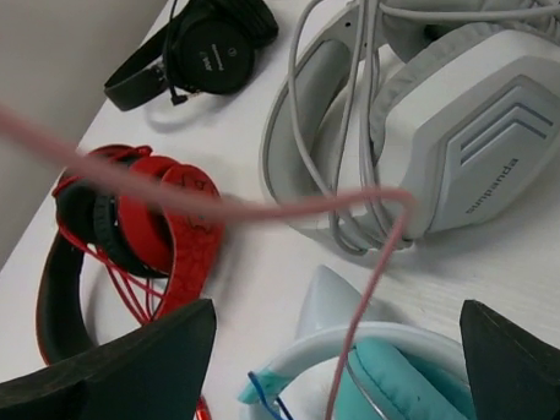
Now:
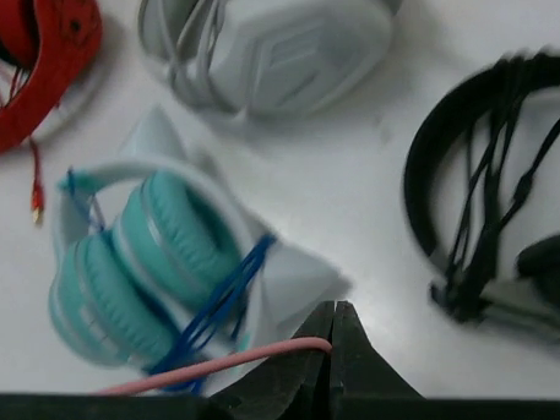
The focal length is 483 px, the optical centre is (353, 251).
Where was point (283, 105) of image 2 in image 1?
[475, 212]
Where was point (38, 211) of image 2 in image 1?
out of view
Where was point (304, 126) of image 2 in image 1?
[494, 231]
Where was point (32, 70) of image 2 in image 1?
[170, 272]
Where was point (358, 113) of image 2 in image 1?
[557, 192]
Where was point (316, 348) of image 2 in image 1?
on the gripper
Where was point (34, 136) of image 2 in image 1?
hidden
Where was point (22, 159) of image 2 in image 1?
hidden
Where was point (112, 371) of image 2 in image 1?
out of view
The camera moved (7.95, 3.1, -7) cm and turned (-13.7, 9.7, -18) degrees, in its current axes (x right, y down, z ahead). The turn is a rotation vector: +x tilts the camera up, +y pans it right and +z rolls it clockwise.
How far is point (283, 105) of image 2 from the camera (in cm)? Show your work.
Same point in image 1: (475, 212)
Lens distortion: small
Without the rotation = (475, 212) rotated by (13.7, -9.7, 18) degrees = (419, 124)
Parallax in x = 419 − 283 = 136 px
Pixels from centre = 419 − 353 = 66 px
Depth = (focal length × move right − pixels from centre × move ahead) ÷ parallax = (483 × 7.95 − 66 × (-7)) ÷ 136 = (3839.85 − (-462)) ÷ 136 = 4301.85 ÷ 136 = 31.6 cm
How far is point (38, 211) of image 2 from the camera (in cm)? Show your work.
Same point in image 1: out of view, so can't triangulate
Estimated depth ≈ 37.5 cm
